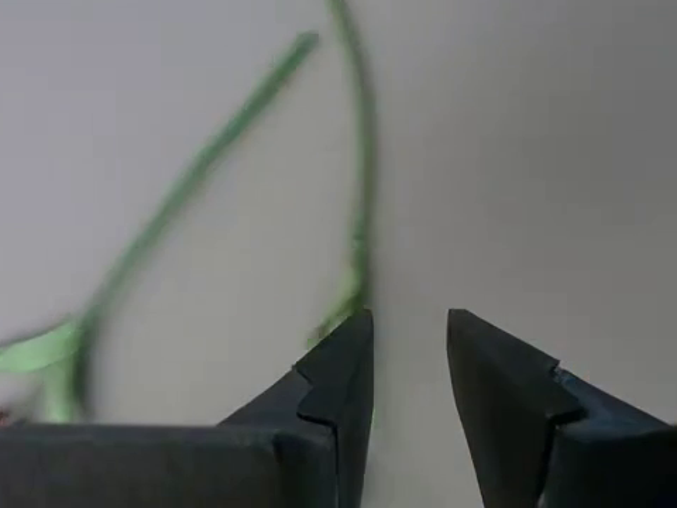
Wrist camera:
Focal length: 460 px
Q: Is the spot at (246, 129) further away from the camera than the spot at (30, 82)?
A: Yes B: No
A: B: No
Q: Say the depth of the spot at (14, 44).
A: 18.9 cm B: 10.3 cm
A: A: 18.9 cm
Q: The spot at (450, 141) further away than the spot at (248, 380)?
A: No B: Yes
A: A: No
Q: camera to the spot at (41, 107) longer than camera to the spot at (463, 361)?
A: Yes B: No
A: A: Yes
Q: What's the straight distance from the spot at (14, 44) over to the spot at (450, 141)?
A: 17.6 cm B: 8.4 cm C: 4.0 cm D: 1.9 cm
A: A: 17.6 cm
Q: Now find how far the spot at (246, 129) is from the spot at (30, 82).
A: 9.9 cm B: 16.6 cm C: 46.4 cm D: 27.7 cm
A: A: 9.9 cm
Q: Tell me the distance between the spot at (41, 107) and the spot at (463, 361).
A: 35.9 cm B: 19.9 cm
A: B: 19.9 cm
